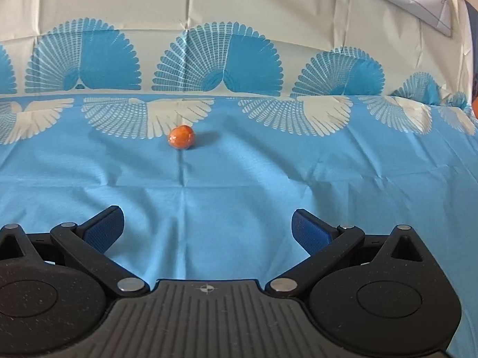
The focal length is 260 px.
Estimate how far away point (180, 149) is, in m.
0.395
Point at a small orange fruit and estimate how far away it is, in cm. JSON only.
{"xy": [182, 136], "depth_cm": 38.4}
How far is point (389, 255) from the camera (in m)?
0.061
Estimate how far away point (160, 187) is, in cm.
33.5
